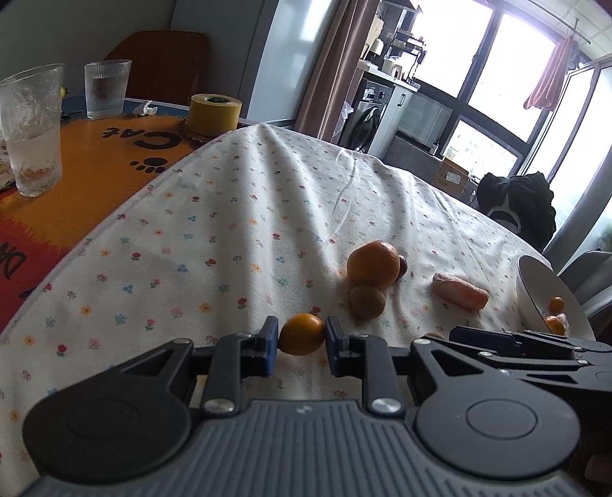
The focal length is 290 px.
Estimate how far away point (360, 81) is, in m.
1.371
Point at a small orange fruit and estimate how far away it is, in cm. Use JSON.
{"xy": [302, 333], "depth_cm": 13.7}
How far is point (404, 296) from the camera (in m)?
0.240
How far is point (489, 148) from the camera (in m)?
2.216
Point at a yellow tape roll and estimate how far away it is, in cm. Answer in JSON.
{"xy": [213, 114], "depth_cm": 36.4}
